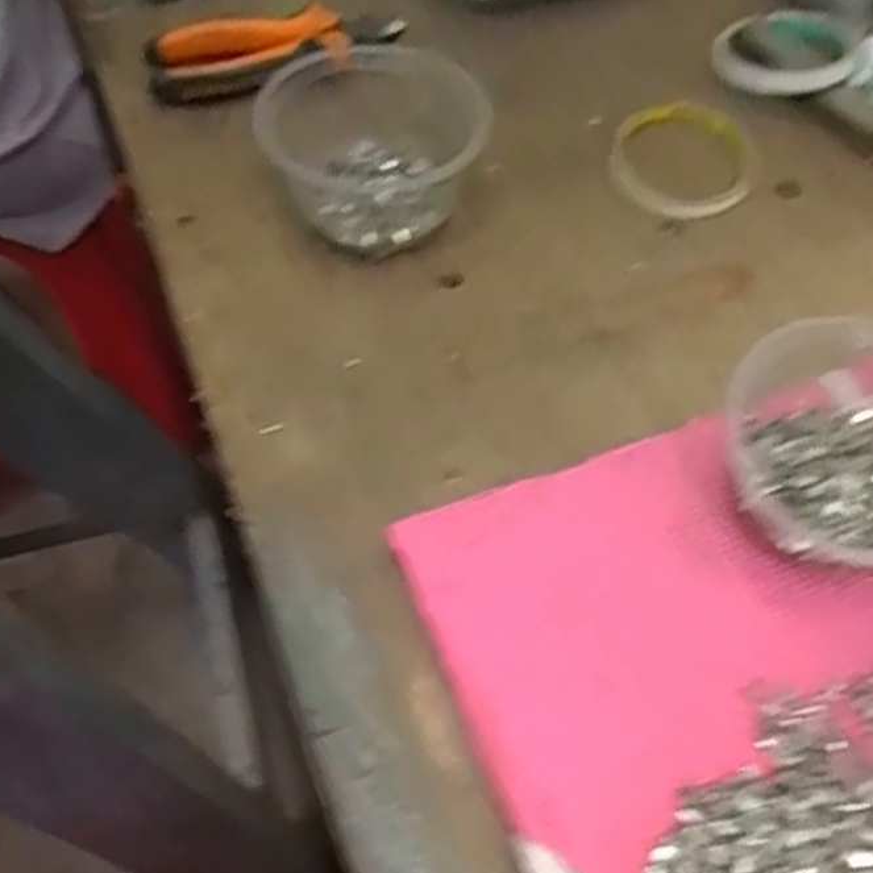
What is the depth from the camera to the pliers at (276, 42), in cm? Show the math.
Opposite edges: (149, 68), (408, 28)
Actual span parallel to the image plane ≈ 15.8 cm
Span in the image = √((408 - 149)² + (68 - 28)²) = 262 px
Focal length ≈ 1020 px
Distance from the camera = focal length × actual span / span in the image = 1020 × 15.8 / 262 = 61.5 cm
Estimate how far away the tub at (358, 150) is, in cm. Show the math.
Opposite edges: (252, 131), (492, 131)
Actual span parallel to the image plane ≈ 12.8 cm
Span in the image = 492 - 252 = 240 px
Distance from the camera = focal length × actual span / span in the image = 1020 × 12.8 / 240 = 54.4 cm
